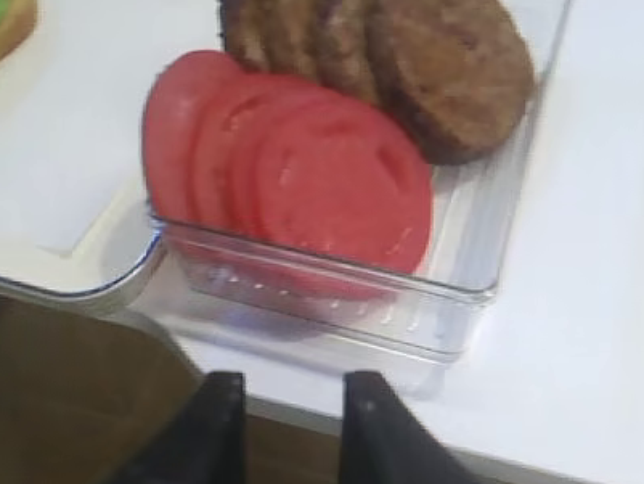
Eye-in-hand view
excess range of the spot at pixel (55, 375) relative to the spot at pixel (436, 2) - 0.869 metres
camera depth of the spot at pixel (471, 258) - 0.329 metres
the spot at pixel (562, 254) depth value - 0.330 metres
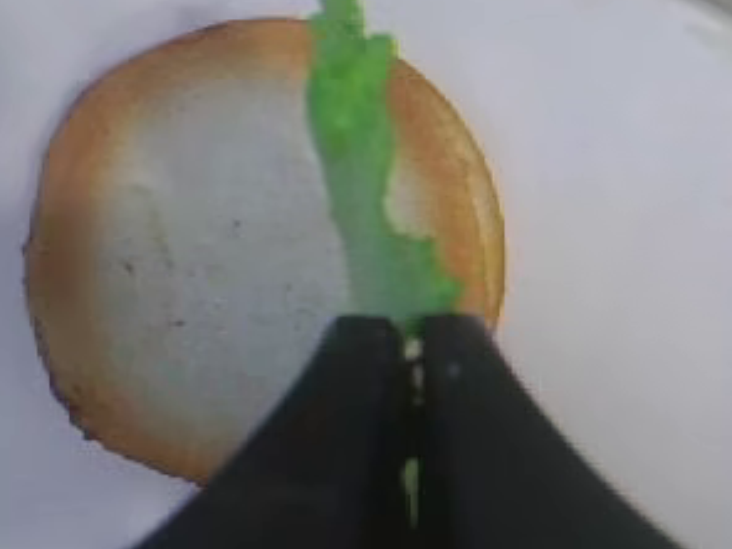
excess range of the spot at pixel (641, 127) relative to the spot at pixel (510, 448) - 0.151 metres
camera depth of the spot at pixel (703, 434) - 0.248 metres
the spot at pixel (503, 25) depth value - 0.243 metres
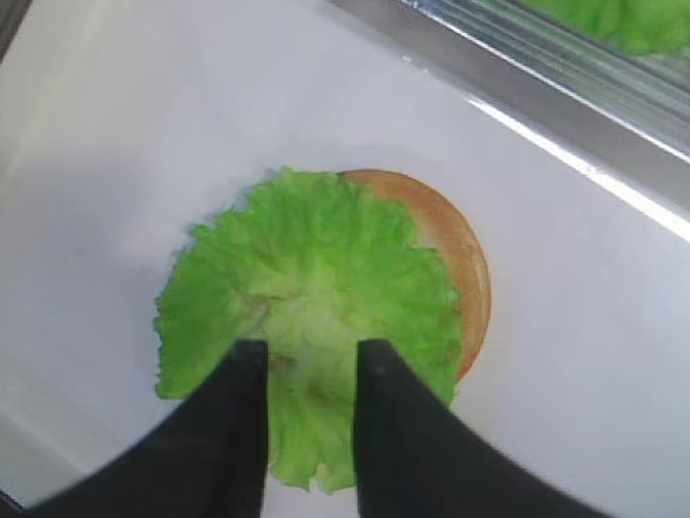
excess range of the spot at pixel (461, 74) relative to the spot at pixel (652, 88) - 0.055 metres
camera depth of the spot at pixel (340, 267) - 0.254 metres
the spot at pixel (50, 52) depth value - 0.280 metres
